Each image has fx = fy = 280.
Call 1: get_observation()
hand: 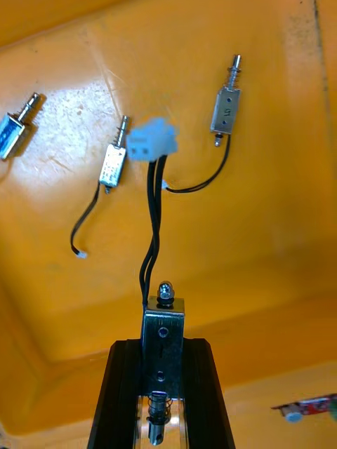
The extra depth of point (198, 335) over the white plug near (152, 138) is 4.7 cm.
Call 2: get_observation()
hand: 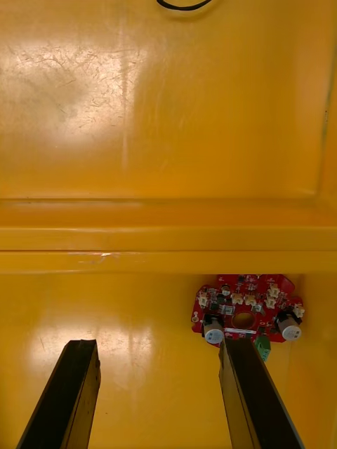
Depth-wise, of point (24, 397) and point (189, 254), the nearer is point (189, 254).
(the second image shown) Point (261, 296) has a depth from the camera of 22.7 cm.
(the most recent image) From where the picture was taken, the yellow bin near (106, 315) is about 24.7 cm away.
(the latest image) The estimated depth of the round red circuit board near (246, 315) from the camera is 24.1 cm.
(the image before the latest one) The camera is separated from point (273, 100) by 20.3 cm.
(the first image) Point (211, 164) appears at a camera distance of 21.6 cm.
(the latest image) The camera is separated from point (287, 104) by 20.4 cm.
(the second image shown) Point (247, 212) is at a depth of 18.9 cm.
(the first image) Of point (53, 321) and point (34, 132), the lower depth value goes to point (34, 132).
